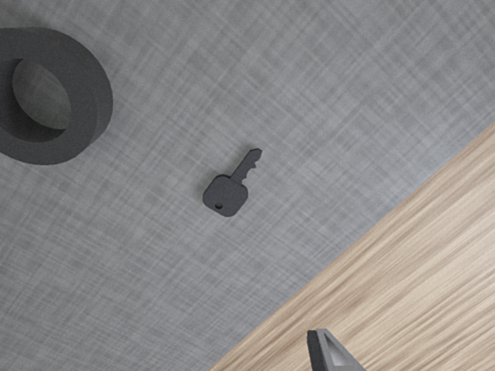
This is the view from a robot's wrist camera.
Query: Distance, please: fingertips to the key at x=230, y=187.
Result: 9.0 cm.
Query: Distance, please: fingertips to the roll of tape at x=77, y=83.
Result: 9.2 cm.
Query: Distance, please: fingertips to the point at x=429, y=106.
Result: 15.3 cm.
Query: Distance, please: fingertips to the point at x=182, y=352.
Result: 15.0 cm.
